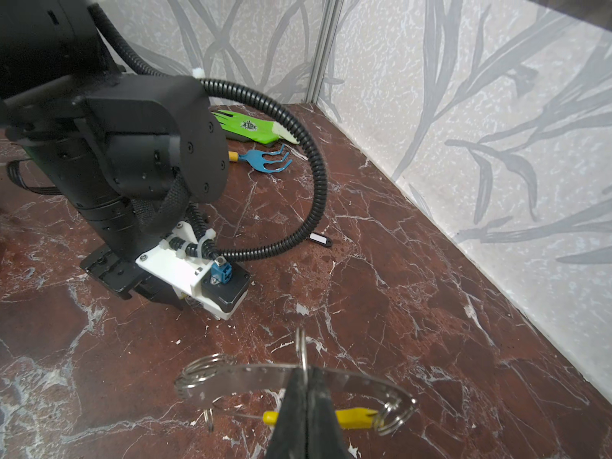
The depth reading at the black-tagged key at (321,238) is 45.7 cm.
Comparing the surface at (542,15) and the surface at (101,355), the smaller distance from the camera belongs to the surface at (101,355).
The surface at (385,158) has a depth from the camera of 68.5 cm.
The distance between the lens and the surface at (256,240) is 42.3 cm.
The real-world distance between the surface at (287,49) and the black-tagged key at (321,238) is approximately 56.1 cm.
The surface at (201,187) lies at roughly 16.8 cm from the camera.
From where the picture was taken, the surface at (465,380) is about 36.1 cm away.
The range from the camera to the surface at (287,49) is 72.6 cm.
